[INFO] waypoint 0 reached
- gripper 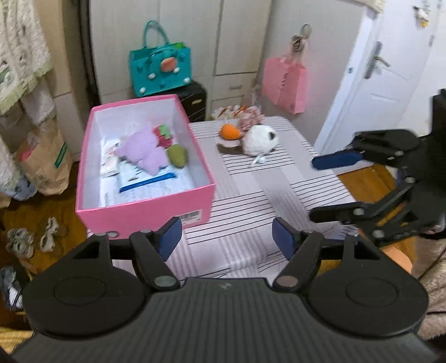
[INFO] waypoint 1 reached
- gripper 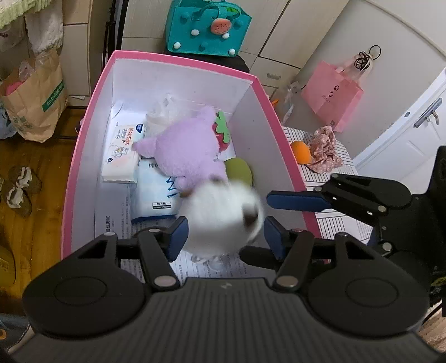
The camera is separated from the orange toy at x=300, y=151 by 36.1 cm.
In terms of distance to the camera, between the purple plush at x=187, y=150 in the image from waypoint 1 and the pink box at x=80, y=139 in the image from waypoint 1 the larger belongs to the purple plush.
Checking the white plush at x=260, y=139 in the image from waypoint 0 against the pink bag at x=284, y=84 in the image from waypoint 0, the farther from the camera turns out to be the pink bag.
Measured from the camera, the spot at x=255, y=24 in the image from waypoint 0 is 104.7 cm away.
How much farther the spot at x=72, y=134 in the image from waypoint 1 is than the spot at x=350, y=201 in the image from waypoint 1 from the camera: 73.4 cm.
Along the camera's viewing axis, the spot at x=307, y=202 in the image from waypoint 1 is 17.0 cm out.
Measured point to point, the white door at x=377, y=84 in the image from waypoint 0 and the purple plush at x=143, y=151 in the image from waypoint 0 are 119.9 cm apart.
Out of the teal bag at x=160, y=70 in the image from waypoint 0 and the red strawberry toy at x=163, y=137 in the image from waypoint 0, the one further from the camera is the teal bag.
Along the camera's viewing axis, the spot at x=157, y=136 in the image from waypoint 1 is 22.3 cm out.
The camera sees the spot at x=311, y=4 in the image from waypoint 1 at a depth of 71.9 cm.
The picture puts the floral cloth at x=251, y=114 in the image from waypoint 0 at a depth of 54.5 cm.
